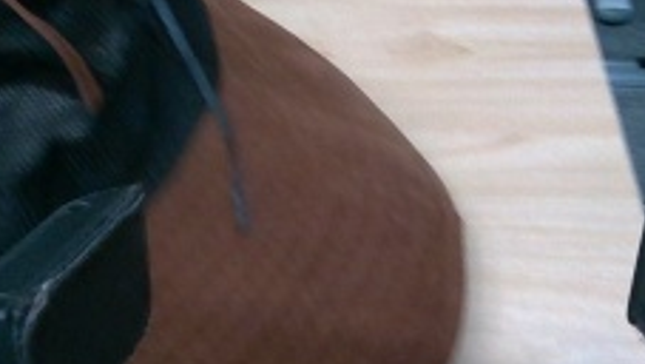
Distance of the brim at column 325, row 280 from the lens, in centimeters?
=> 17.2 centimeters
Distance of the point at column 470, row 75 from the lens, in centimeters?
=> 29.0 centimeters
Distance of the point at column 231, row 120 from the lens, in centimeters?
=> 17.7 centimeters
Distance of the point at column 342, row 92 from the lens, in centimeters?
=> 26.3 centimeters
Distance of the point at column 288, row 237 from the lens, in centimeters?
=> 17.1 centimeters
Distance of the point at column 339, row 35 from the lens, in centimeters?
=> 32.1 centimeters
